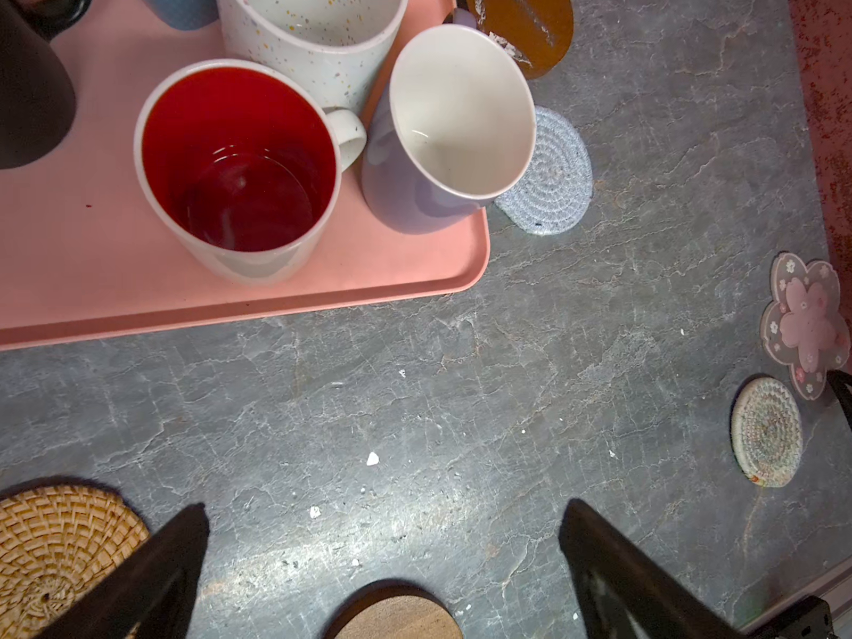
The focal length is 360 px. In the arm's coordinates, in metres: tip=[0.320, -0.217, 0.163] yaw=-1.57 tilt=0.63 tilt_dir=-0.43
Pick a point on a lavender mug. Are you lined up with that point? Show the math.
Lavender mug: at (453, 127)
Going straight down, the gripper lands at: (312, 423)
Error right in the picture ~ 0.089 m
Error up in the picture ~ 0.188 m
Picture right, in the arm's axes = (cos(yaw), sin(yaw)) = (cos(-1.57), sin(-1.57)) = (0.001, -1.000)
Picture up, in the arm's axes = (-sin(yaw), cos(yaw)) = (1.000, 0.001)
Move = error right * picture right + error up * picture up = 0.089 * (0.001, -1.000) + 0.188 * (1.000, 0.001) = (0.188, -0.089) m
New position = tip + move = (0.320, -0.217) + (0.188, -0.089) = (0.508, -0.306) m
Distance to move = sqrt(0.188**2 + (-0.089)**2) = 0.208 m
Lined up (within 0.02 m)? 0.208 >= 0.02, so no
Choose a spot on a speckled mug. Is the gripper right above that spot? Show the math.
Speckled mug: at (290, 47)
Going straight down, the gripper lands at: (312, 423)
Error right in the picture ~ -0.023 m
Error up in the picture ~ 0.165 m
Picture right, in the arm's axes = (cos(yaw), sin(yaw)) = (cos(-1.57), sin(-1.57)) = (0.001, -1.000)
Picture up, in the arm's axes = (-sin(yaw), cos(yaw)) = (1.000, 0.001)
Move = error right * picture right + error up * picture up = -0.023 * (0.001, -1.000) + 0.165 * (1.000, 0.001) = (0.165, 0.023) m
New position = tip + move = (0.320, -0.217) + (0.165, 0.023) = (0.485, -0.194) m
Distance to move = sqrt(0.165**2 + 0.023**2) = 0.167 m
Lined up (within 0.02 m)? 0.167 >= 0.02, so no
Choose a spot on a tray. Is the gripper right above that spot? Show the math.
Tray: at (27, 256)
Going straight down, the gripper lands at: (312, 423)
Error right in the picture ~ -0.156 m
Error up in the picture ~ 0.093 m
Picture right, in the arm's axes = (cos(yaw), sin(yaw)) = (cos(-1.57), sin(-1.57)) = (0.001, -1.000)
Picture up, in the arm's axes = (-sin(yaw), cos(yaw)) = (1.000, 0.001)
Move = error right * picture right + error up * picture up = -0.156 * (0.001, -1.000) + 0.093 * (1.000, 0.001) = (0.093, 0.156) m
New position = tip + move = (0.320, -0.217) + (0.093, 0.156) = (0.413, -0.061) m
Distance to move = sqrt(0.093**2 + 0.156**2) = 0.182 m
Lined up (within 0.02 m)? 0.182 >= 0.02, so no
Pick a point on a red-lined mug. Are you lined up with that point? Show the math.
Red-lined mug: at (244, 156)
Going straight down, the gripper lands at: (312, 423)
Error right in the picture ~ -0.046 m
Error up in the picture ~ 0.158 m
Picture right, in the arm's axes = (cos(yaw), sin(yaw)) = (cos(-1.57), sin(-1.57)) = (0.001, -1.000)
Picture up, in the arm's axes = (-sin(yaw), cos(yaw)) = (1.000, 0.001)
Move = error right * picture right + error up * picture up = -0.046 * (0.001, -1.000) + 0.158 * (1.000, 0.001) = (0.158, 0.046) m
New position = tip + move = (0.320, -0.217) + (0.158, 0.046) = (0.478, -0.171) m
Distance to move = sqrt(0.158**2 + 0.046**2) = 0.165 m
Lined up (within 0.02 m)? 0.165 >= 0.02, so no
